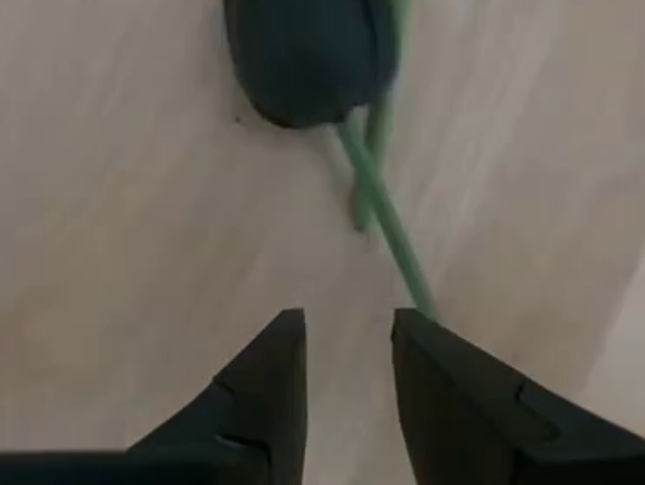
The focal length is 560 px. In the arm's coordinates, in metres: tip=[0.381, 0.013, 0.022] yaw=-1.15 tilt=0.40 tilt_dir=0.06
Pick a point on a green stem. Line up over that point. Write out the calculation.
Green stem: at (373, 188)
Spot straight below the gripper: (321, 315)
Gap right in the image ≈ 0.013 m
Gap up in the image ≈ 0.031 m
Image right, in the arm's axes = (cos(yaw), sin(yaw)) = (cos(-1.15), sin(-1.15)) = (0.408, -0.913)
Image up, in the arm's axes = (-sin(yaw), cos(yaw)) = (0.913, 0.408)
Move = gap right · image right + gap up · image up = 0.013 · (0.408, -0.913) + 0.031 · (0.913, 0.408) = (0.034, 0.001) m
Goal = tip + move = (0.381, 0.013) + (0.034, 0.001) = (0.415, 0.014) m
Length of the move = √(0.034² + 0.001²) = 0.034 m
Lined up before the move (within 0.02 m)? 0.034 ≥ 0.02, so no
